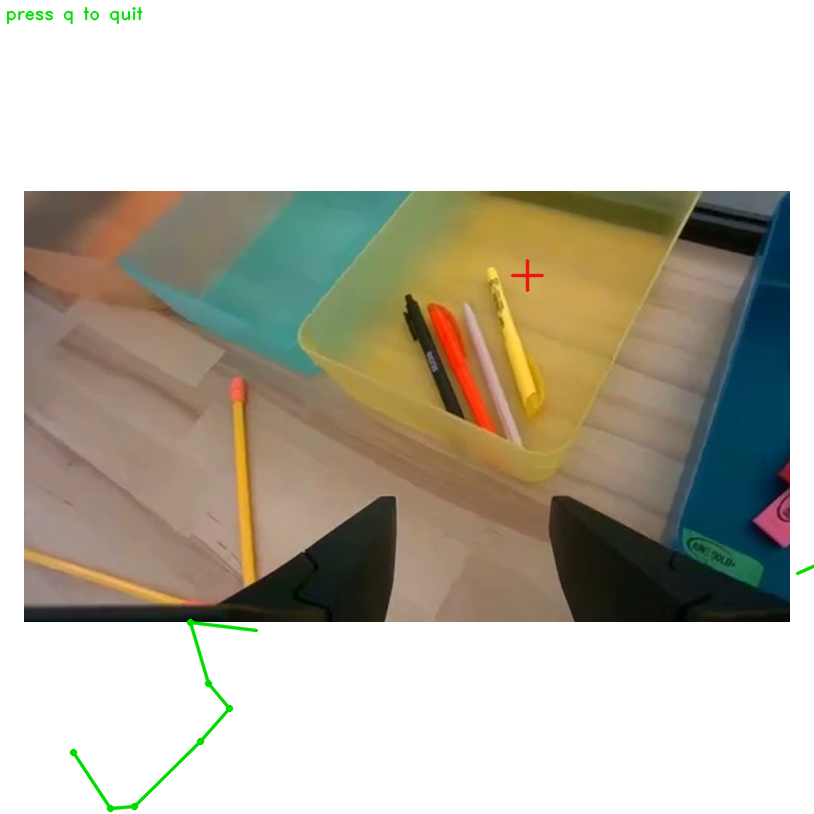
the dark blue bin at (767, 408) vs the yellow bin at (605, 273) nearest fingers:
dark blue bin
